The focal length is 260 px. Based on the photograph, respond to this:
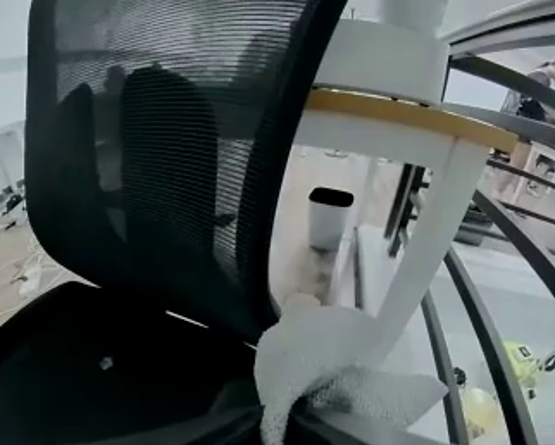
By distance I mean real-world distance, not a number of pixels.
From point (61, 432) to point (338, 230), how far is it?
1.270m

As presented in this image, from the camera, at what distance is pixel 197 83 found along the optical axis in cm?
22.5

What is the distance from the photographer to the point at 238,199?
0.229 m

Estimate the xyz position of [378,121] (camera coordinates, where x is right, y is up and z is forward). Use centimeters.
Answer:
(11.8, 12.3, 29.8)

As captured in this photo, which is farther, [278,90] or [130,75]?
[130,75]

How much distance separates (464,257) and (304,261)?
82.7 cm

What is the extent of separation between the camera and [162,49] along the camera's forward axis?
23.1cm

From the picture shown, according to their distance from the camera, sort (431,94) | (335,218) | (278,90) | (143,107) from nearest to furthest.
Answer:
(278,90) → (143,107) → (431,94) → (335,218)

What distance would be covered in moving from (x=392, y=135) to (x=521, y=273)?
1424 millimetres

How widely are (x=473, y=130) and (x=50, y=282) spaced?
1.593 meters

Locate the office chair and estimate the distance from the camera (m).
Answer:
(193, 59), 0.222 m

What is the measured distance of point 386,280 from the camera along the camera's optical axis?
3.319ft

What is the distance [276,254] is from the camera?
131.9 cm

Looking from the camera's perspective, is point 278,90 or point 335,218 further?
point 335,218

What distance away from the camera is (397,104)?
28.1 cm

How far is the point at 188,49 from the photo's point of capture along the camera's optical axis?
8.75 inches

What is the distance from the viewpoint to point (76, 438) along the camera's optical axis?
0.190 metres

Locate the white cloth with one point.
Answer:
(323, 366)

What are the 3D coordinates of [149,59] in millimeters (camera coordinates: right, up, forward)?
(-127, 170, 238)
